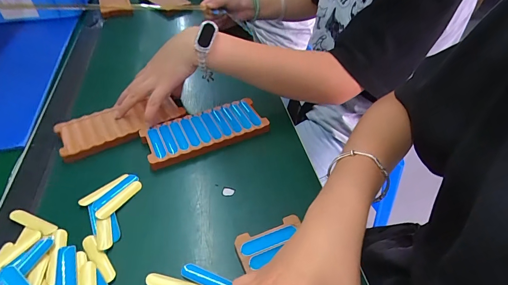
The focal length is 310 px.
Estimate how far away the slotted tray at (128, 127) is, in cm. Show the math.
Edge pixels: (59, 149), (185, 111)
Actual size ≈ 19.7 cm
Size in the image = √((185 - 59)² + (149 - 111)²) = 132 px
Distance = focal length × actual size / size in the image = 310 × 19.7 / 132 = 46.3 cm
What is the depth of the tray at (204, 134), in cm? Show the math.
Edge pixels: (147, 160), (268, 120)
Actual size ≈ 18.8 cm
Size in the image = √((268 - 147)² + (160 - 120)²) = 127 px
Distance = focal length × actual size / size in the image = 310 × 18.8 / 127 = 45.9 cm
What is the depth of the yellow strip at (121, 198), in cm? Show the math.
Edge pixels: (97, 218), (140, 182)
Actual size ≈ 6.8 cm
Size in the image = √((140 - 97)² + (218 - 182)²) = 56 px
Distance = focal length × actual size / size in the image = 310 × 6.8 / 56 = 37.6 cm
